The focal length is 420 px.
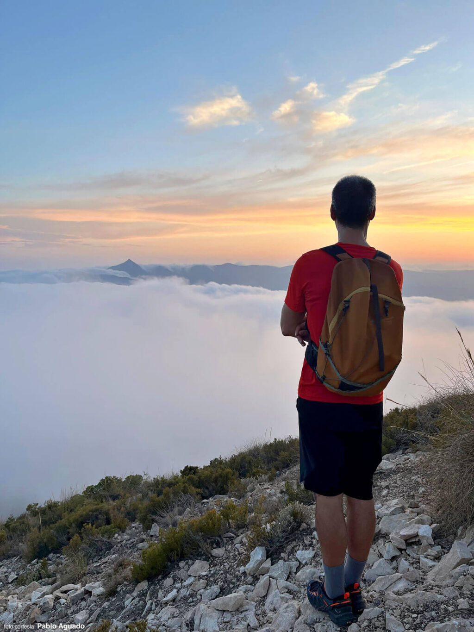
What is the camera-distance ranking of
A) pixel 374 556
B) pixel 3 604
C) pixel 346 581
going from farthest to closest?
pixel 3 604, pixel 374 556, pixel 346 581

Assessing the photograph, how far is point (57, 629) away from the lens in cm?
413

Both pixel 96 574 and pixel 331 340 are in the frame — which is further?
pixel 96 574

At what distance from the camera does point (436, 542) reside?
332cm

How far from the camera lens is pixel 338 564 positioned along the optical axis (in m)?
2.44

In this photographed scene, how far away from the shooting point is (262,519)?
461 cm

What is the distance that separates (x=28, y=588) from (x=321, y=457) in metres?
5.37

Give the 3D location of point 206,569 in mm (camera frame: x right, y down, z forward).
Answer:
(-300, 2502, 4129)

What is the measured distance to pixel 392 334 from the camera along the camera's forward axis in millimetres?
2256

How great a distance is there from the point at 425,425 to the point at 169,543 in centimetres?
394

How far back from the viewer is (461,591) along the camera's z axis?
2.72m

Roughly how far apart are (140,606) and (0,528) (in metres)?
6.04

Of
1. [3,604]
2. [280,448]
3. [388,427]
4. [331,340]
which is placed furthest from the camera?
[280,448]

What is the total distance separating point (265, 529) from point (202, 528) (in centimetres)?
82

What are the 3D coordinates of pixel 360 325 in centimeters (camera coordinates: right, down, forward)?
(65, 5, 218)

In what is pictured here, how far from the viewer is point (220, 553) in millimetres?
4270

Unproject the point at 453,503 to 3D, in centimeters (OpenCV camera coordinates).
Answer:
(173, 150, 334)

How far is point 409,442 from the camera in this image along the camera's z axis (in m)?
5.80

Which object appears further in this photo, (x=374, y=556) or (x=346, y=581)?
(x=374, y=556)

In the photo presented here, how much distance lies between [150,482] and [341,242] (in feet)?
25.4

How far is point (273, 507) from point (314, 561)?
122cm

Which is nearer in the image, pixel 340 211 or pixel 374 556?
pixel 340 211

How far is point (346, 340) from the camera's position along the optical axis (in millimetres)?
2197
